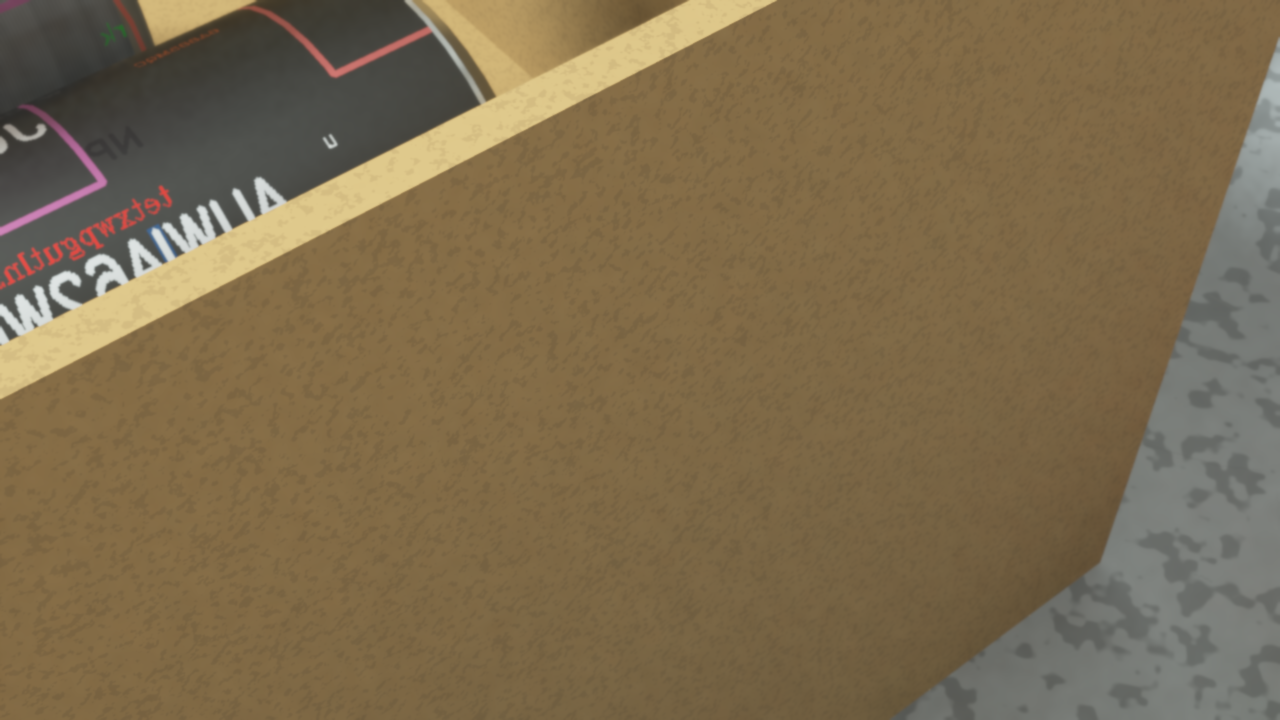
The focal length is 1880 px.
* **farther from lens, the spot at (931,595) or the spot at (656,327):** The spot at (931,595)
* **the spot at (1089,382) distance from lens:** 27.7 cm
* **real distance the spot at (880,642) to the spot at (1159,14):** 11.1 cm
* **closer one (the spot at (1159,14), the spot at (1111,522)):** The spot at (1159,14)
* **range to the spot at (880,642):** 28.8 cm
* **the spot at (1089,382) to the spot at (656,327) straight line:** 10.8 cm
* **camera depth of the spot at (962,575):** 29.3 cm
